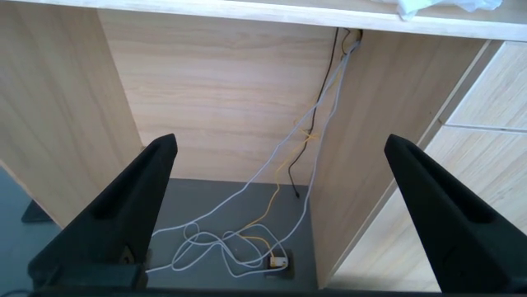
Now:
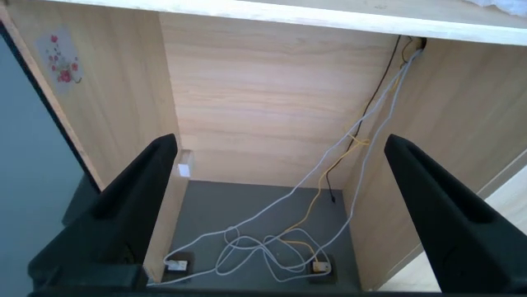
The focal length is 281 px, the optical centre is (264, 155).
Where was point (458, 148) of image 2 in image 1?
[379, 138]
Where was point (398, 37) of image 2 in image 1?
[337, 29]
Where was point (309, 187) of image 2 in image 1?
[273, 183]
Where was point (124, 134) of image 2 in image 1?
[50, 128]
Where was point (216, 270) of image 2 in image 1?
[172, 265]
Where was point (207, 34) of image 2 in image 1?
[148, 30]
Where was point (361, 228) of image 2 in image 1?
[318, 223]
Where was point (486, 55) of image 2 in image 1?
[398, 44]
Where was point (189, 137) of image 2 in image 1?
[147, 134]
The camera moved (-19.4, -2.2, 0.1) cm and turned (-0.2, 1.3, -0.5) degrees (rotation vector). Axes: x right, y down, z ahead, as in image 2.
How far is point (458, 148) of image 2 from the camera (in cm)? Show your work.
Match in image 1: (379, 138)
Lens distortion: small
With the camera's turn undone = (379, 138) rotated by (0.2, -1.3, 0.5) degrees = (372, 138)
Disparity in x = 372 − 458 = -86 px
Pixels from centre = 372 − 264 = 108 px
Depth = (focal length × move right − pixels from centre × move ahead) / disparity = (281 × (-19.4) − 108 × 0.1) / (-86) = (-5451.4 − 10.8) / (-86) = -5462.2 / (-86) = 63.5 cm
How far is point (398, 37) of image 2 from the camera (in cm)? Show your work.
Match in image 1: (337, 29)
Lens distortion: small
With the camera's turn undone = (337, 29) rotated by (0.2, -1.3, 0.5) degrees = (331, 29)
Disparity in x = 331 − 398 = -67 px
Pixels from centre = 331 − 264 = 67 px
Depth = (focal length × move right − pixels from centre × move ahead) / disparity = (281 × (-19.4) − 67 × 0.1) / (-67) = (-5451.4 − 6.7) / (-67) = -5458.1 / (-67) = 81.5 cm
